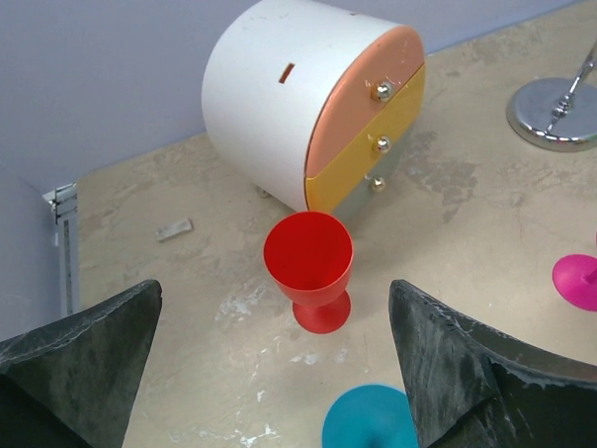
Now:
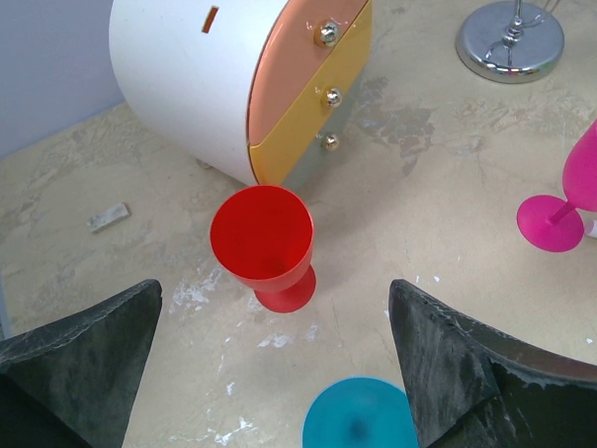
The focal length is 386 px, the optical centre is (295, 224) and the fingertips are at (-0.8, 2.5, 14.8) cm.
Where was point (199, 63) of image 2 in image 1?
[272, 107]
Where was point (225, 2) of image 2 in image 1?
[300, 60]
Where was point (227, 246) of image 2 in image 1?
[275, 260]
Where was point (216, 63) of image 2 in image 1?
[287, 108]
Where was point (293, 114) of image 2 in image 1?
[346, 155]
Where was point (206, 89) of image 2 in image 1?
[275, 128]
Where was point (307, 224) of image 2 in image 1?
[348, 247]
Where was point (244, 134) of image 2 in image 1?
[303, 167]
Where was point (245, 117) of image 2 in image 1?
[305, 153]
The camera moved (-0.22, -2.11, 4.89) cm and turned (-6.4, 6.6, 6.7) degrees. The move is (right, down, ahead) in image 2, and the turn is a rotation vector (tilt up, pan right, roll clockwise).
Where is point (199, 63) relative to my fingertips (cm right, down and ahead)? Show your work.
Same point in image 1: (272, 107)
Lens distortion: small
With the camera's turn undone = (272, 107) rotated by (6.4, -6.6, -6.7) degrees = (208, 62)
Parallax in x = 208 - 199 = 9 px, too small to triangulate
Depth ≈ 31.5 cm
Right of the camera ≈ -7.9 cm
Down from the camera ≈ -13.3 cm
From the fingertips = (right, down, depth) - fingertips = (-7.9, -13.3, 31.5) - (-0.8, 2.5, 14.8) = (-7.1, -15.8, 16.7) cm
Is that point where the fingertips would close? no
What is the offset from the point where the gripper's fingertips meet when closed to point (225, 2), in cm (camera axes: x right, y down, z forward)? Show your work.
Same point in image 1: (300, 60)
Lens distortion: small
With the camera's turn undone = (300, 60) rotated by (6.4, -6.6, -6.7) degrees = (231, 8)
Parallax in x = 231 - 225 = 6 px, too small to triangulate
Depth ≈ 30.3 cm
Right of the camera ≈ -5.5 cm
Down from the camera ≈ -17.7 cm
From the fingertips = (right, down, depth) - fingertips = (-5.5, -17.7, 30.3) - (-0.8, 2.5, 14.8) = (-4.7, -20.2, 15.5) cm
Is that point where the fingertips would close? no
